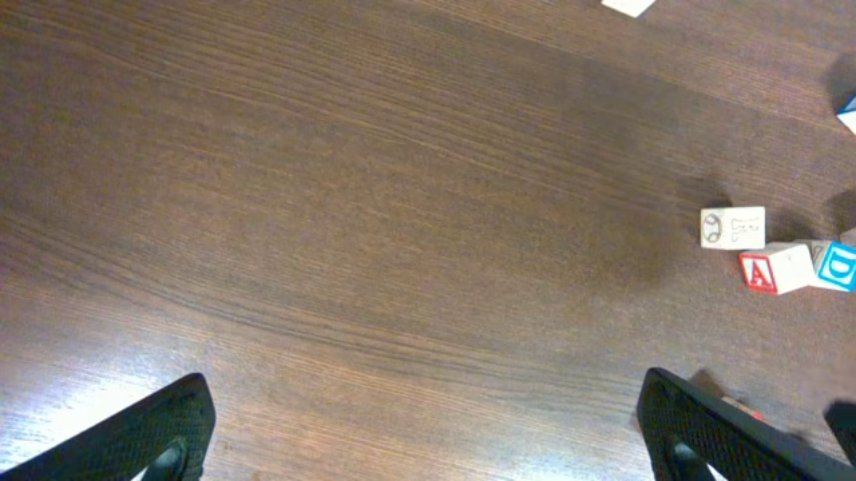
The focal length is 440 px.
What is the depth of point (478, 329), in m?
0.335
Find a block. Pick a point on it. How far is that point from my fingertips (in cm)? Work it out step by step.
Where the fingertips would meet: pixel (425, 395), depth ≈ 9.5 cm
Block: pixel (732, 225), depth ≈ 31.4 cm
Ahead = object depth − fingertip depth = 31.4 − 9.5 = 21.9 cm
Right of the fingertips ≈ 22.2 cm
Down from the fingertips ≈ -4.6 cm
Total distance = √(ahead² + right² + down²) = √(21.9² + 22.2² + (-4.6)²) = 31.5 cm
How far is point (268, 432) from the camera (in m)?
0.329
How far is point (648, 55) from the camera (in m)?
0.335
